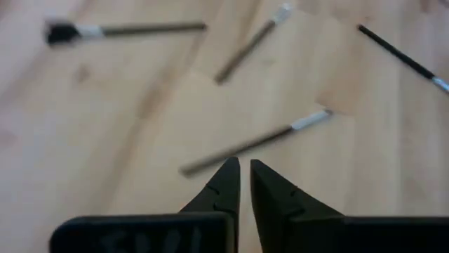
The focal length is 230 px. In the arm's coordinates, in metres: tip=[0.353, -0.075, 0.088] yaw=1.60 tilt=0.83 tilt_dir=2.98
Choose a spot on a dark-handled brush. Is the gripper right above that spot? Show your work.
Dark-handled brush: at (423, 71)
Going straight down, the gripper lands at: (221, 195)
Offset right in the picture ≈ 0.238 m
Offset up in the picture ≈ 0.145 m
Picture right, in the arm's axes = (cos(yaw), sin(yaw)) = (cos(1.60), sin(1.60)) = (-0.029, 1.000)
Picture up, in the arm's axes = (-sin(yaw), cos(yaw)) = (-1.000, -0.029)
Move = offset right × picture right + offset up × picture up = 0.238 × (-0.029, 1.000) + 0.145 × (-1.000, -0.029) = (-0.152, 0.234) m
New position = tip + move = (0.353, -0.075) + (-0.152, 0.234) = (0.201, 0.159) m
Length of the move = √((-0.152)² + 0.234²) = 0.279 m
Lined up (within 0.02 m)? 0.279 ≥ 0.02, so no
